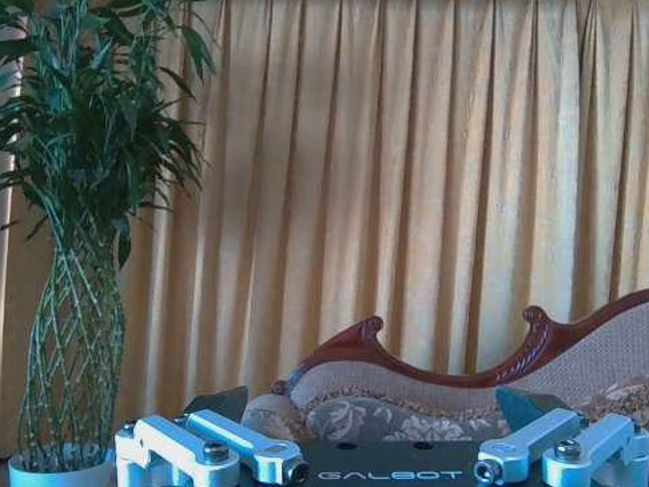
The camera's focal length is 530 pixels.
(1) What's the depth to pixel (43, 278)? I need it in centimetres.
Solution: 253.0 cm
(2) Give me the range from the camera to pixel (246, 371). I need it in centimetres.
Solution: 248.0 cm
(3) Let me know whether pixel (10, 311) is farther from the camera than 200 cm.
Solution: yes
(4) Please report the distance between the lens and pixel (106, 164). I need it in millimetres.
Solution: 1780 mm
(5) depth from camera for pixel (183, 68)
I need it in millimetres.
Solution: 2559 mm
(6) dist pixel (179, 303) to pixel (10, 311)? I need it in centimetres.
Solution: 83.3 cm
